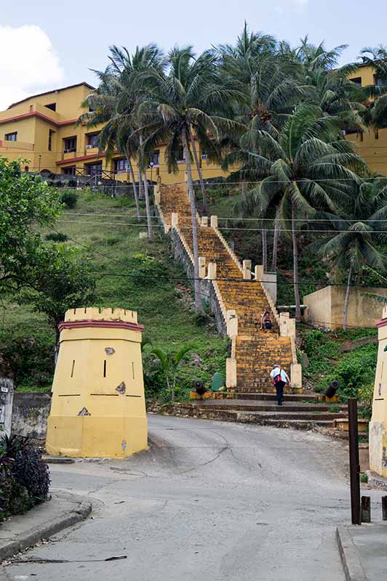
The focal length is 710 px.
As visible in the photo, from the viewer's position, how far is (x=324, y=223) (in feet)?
122

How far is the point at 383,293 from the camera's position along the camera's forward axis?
34.2 meters

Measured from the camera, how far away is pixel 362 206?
3356 cm

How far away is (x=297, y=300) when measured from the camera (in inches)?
1302

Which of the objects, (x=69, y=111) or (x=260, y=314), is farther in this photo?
(x=69, y=111)

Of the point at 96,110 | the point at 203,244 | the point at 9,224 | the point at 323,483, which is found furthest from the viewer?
the point at 96,110

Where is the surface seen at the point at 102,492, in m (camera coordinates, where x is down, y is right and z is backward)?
(3.64, -1.63, -12.84)

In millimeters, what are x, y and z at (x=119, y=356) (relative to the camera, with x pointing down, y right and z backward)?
(1578, -1770, -17062)

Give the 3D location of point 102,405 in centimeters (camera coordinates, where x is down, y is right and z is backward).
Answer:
(271, -214, -1672)

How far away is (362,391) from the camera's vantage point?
23.0 metres

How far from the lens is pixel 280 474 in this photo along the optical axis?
1611cm

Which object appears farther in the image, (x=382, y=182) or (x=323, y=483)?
(x=382, y=182)

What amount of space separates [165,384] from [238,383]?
8.84 feet

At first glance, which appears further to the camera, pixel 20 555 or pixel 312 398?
pixel 312 398

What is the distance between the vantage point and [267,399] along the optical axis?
25250 mm

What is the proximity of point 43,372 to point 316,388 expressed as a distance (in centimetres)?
1040

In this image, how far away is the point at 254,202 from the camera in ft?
114

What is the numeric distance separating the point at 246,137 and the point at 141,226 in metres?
13.8

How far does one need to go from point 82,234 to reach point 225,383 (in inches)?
943

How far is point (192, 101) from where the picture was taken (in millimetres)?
34250

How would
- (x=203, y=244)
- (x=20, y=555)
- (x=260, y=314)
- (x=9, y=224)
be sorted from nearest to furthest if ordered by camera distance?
(x=20, y=555) < (x=9, y=224) < (x=260, y=314) < (x=203, y=244)

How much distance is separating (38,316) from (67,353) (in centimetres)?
1759

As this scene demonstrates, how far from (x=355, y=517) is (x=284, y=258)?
110 ft
